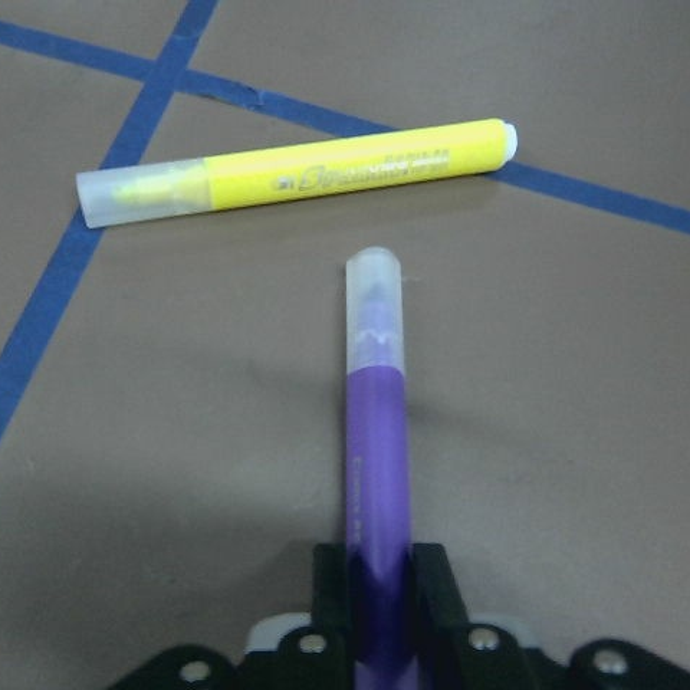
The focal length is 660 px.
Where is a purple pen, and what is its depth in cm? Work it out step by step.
Location: (375, 406)
Endpoints: (347, 469), (407, 467)
Size in pixels = sqrt((407 - 347)^2 + (469 - 467)^2) = 60 px
Real size: about 1.5 cm
Distance from the camera = focal length * real size / size in pixels = 660 * 1.5 / 60 = 16.5 cm
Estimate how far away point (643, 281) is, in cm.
21.1
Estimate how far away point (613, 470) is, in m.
0.183
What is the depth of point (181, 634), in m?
0.154
